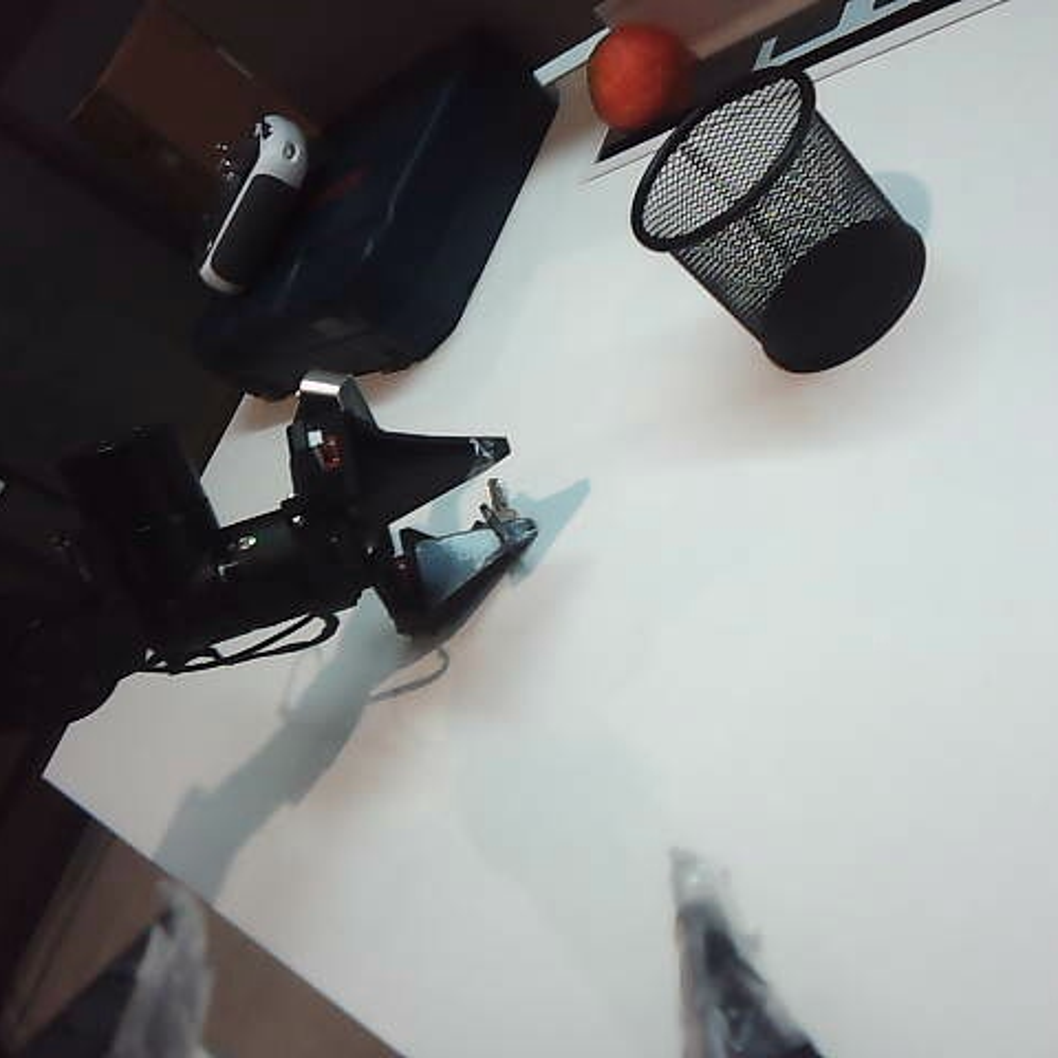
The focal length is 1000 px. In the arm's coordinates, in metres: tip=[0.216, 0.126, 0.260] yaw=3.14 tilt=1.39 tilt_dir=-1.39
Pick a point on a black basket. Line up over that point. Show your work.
Black basket: at (779, 210)
Where the gripper would land: below the picture
Gap right in the picture ~ -0.002 m
Gap up in the picture ~ 0.328 m
Picture right, in the arm's axes = (cos(yaw), sin(yaw)) = (cos(3.14), sin(3.14)) = (-1.000, 0.002)
Picture up, in the arm's axes = (-sin(yaw), cos(yaw)) = (-0.002, -1.000)
Move = gap right * picture right + gap up * picture up = -0.002 * (-1.000, 0.002) + 0.328 * (-0.002, -1.000) = (0.001, -0.328) m
Goal = tip + move = (0.216, 0.126) + (0.001, -0.328) = (0.217, -0.202) m
Length of the move = sqrt(0.001**2 + (-0.328)**2) = 0.328 m
Already lined up (within 0.02 m)? 0.328 >= 0.02, so no
